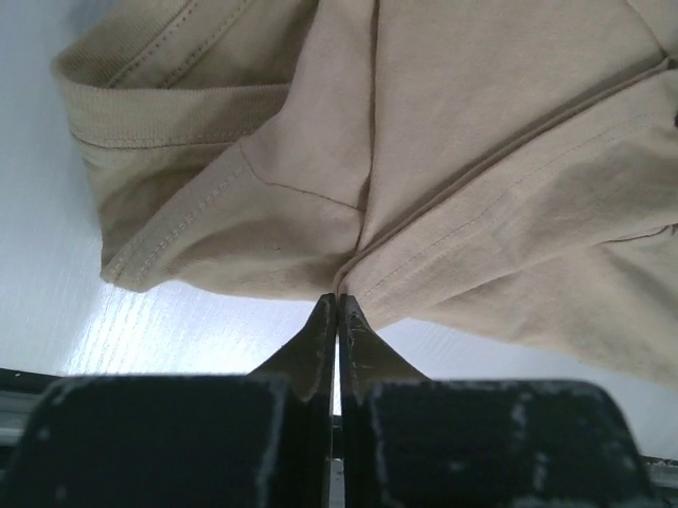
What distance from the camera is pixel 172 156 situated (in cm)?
12.8

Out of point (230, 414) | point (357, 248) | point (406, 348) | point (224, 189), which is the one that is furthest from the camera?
point (406, 348)

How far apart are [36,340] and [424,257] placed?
0.160m

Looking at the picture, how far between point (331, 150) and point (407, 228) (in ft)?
0.156

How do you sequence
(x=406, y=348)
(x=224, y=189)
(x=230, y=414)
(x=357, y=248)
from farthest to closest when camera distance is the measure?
(x=406, y=348), (x=357, y=248), (x=224, y=189), (x=230, y=414)

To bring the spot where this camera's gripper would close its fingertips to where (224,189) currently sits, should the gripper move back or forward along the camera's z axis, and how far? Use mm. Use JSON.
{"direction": "back", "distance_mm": 29}

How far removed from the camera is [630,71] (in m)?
0.159

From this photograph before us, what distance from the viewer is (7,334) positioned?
0.525 feet

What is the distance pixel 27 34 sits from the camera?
11.3 cm

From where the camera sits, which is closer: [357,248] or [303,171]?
[303,171]

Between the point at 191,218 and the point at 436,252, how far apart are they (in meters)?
0.097

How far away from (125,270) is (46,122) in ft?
0.166

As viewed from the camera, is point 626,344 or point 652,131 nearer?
point 652,131

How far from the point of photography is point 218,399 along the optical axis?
0.111ft

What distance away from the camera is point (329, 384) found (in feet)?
0.260

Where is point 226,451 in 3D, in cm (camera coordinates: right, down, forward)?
(-0.9, 1.5, 3.1)

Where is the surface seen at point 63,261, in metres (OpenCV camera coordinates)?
(-0.102, 0.002, 0.150)

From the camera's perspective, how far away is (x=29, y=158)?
129 mm

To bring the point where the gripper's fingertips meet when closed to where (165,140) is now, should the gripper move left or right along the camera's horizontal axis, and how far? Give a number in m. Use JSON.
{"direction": "left", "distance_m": 0.051}

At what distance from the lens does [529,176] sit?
171mm

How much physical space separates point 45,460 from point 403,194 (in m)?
0.138

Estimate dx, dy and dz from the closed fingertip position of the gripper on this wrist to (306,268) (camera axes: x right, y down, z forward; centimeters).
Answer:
(-1.2, -1.4, 0.8)

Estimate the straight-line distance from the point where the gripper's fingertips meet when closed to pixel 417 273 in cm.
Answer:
4.2

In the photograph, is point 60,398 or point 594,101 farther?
point 594,101

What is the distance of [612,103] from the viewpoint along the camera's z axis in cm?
16.1

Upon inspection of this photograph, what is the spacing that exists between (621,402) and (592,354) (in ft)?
0.426

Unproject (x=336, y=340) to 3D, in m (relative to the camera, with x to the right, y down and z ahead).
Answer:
(-0.002, 0.021, 0.107)
